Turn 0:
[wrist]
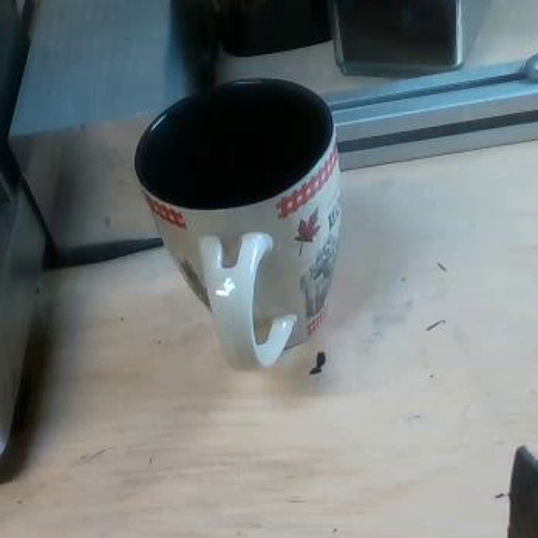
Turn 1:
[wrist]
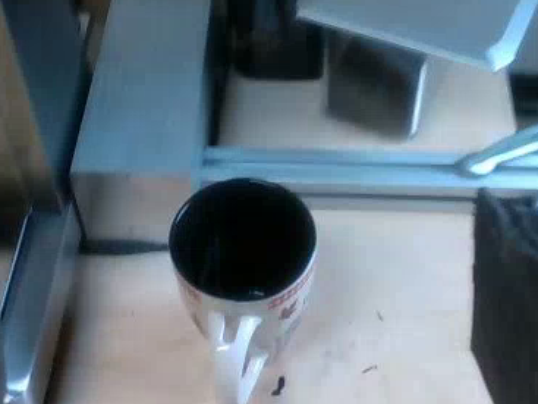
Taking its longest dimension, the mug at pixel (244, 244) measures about 11.1 centimetres.
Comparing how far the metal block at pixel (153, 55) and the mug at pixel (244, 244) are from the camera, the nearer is the mug.
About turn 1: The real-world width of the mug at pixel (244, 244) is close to 7.4 centimetres.
